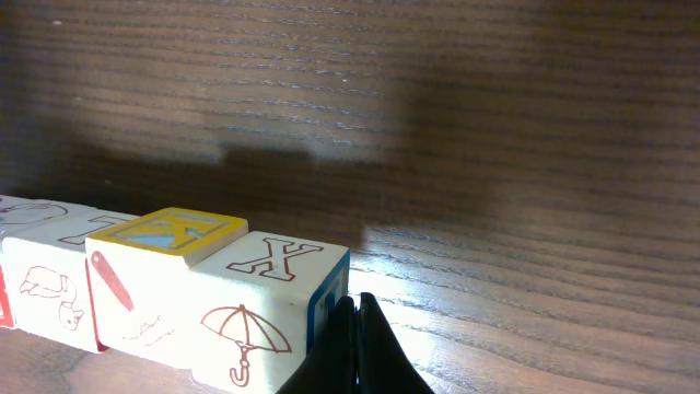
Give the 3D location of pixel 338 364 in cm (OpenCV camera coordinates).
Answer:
(-0.1, 2.9, 6.1)

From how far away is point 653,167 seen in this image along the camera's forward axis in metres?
0.10

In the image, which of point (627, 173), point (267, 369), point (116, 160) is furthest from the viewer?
point (116, 160)

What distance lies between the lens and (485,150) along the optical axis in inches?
4.30

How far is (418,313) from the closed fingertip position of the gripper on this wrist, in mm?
39

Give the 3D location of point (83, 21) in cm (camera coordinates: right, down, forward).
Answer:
(-9.2, -6.1, 12.3)

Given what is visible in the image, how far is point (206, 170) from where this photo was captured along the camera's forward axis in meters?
0.13

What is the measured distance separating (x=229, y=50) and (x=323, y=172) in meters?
0.05

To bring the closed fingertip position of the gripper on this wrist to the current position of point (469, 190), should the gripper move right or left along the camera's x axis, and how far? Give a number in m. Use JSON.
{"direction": "right", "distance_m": 0.039}

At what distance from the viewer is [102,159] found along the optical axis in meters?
0.13

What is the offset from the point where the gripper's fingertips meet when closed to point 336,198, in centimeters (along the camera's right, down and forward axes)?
(-0.3, -3.4, 2.6)

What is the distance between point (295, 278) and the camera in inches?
3.13

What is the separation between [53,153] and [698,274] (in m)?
0.23

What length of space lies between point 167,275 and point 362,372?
4.8 cm

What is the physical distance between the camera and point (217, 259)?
8.4cm

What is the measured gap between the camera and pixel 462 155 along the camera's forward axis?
11.1 centimetres

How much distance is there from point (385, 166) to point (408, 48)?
0.04m

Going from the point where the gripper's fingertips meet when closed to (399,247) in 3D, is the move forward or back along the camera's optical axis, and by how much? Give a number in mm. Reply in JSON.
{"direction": "forward", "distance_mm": 25}

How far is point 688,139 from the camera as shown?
0.325ft

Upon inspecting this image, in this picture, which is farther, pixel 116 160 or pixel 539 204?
pixel 116 160

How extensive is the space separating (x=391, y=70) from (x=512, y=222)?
0.201 feet

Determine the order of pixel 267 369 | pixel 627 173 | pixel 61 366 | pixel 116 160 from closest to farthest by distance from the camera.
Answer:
pixel 267 369 < pixel 627 173 < pixel 116 160 < pixel 61 366

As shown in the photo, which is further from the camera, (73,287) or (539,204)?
(539,204)

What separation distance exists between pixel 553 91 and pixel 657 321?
0.261 ft

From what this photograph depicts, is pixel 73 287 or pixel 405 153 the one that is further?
pixel 405 153

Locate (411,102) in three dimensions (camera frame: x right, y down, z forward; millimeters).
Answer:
(20, -29, 110)

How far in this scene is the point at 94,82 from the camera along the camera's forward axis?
12.7cm
